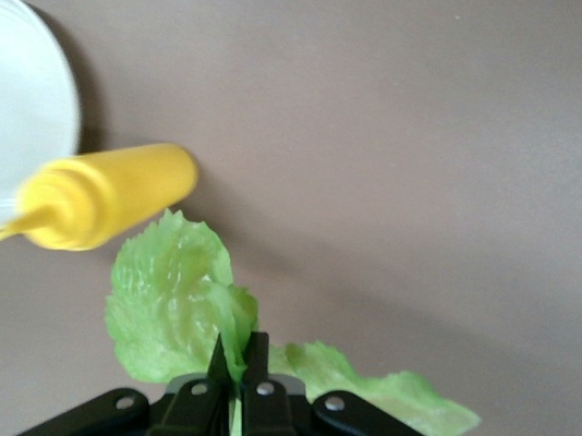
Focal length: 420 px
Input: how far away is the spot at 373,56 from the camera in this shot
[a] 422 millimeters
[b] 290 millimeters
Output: [b]
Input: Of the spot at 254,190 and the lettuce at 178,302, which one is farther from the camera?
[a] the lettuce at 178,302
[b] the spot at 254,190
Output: [b]
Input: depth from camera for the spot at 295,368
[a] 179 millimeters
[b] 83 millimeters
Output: [a]
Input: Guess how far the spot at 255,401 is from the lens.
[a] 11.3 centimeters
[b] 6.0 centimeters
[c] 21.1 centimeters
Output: [a]
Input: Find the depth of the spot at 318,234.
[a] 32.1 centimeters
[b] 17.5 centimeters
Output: [a]
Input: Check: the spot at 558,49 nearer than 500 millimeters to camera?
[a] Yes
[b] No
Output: [a]
